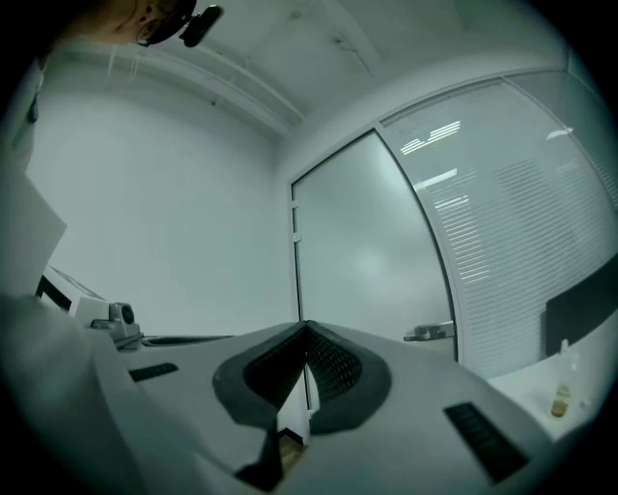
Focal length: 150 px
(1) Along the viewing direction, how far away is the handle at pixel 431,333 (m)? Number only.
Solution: 0.490
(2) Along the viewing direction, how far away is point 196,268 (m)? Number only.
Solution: 0.848
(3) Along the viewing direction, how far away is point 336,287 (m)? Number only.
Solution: 0.890
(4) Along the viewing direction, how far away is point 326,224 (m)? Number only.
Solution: 1.046
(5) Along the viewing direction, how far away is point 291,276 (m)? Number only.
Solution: 1.147
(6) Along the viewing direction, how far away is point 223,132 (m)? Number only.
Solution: 1.296
